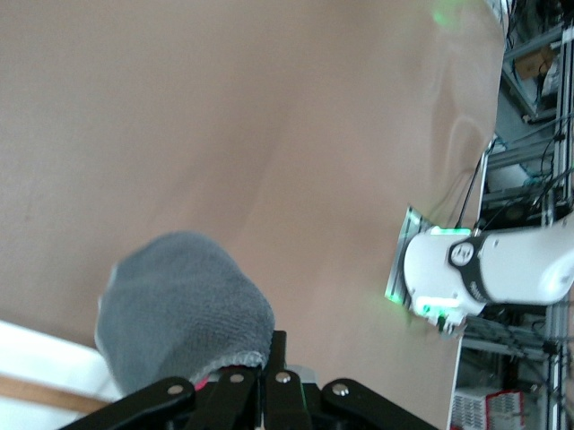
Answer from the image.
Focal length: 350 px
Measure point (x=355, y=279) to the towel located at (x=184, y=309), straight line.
47.4 cm.
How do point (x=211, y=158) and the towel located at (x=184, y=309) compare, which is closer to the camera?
The towel located at (x=184, y=309).
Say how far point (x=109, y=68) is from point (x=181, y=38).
11.1 cm.
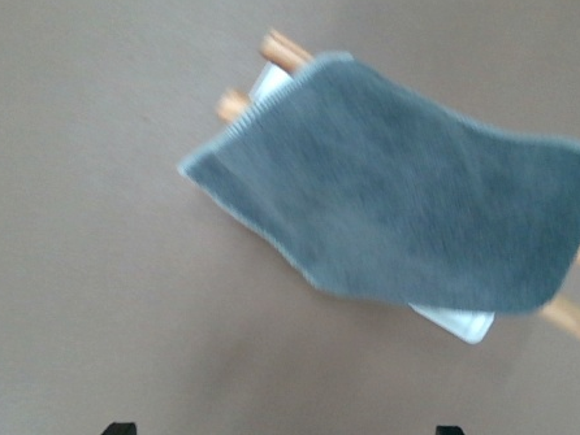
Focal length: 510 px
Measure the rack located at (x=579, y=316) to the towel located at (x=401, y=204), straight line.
11.9 cm.
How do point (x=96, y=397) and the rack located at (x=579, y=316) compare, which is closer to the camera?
The rack located at (x=579, y=316).
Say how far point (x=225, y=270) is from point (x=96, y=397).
12.6 cm.
